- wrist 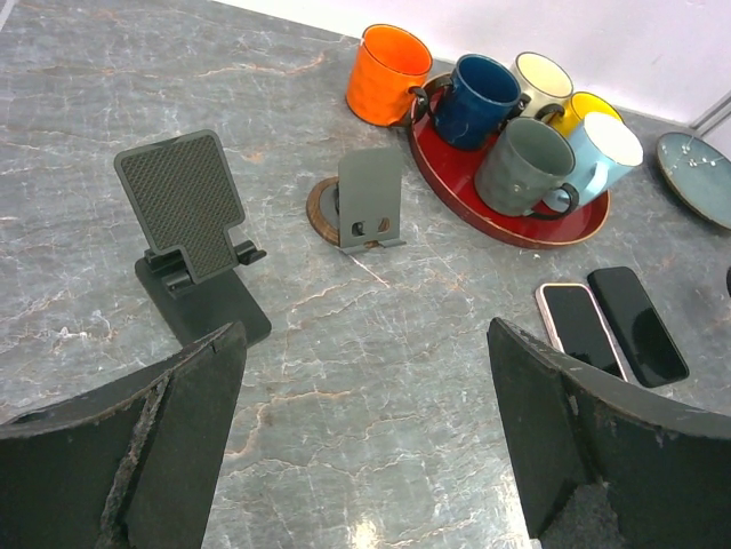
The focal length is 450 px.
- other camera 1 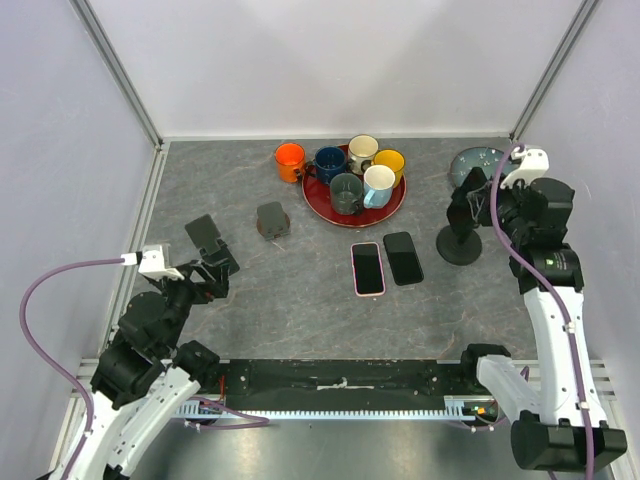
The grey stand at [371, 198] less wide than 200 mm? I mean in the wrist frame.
yes
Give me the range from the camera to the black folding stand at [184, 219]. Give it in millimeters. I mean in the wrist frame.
approximately 296 mm
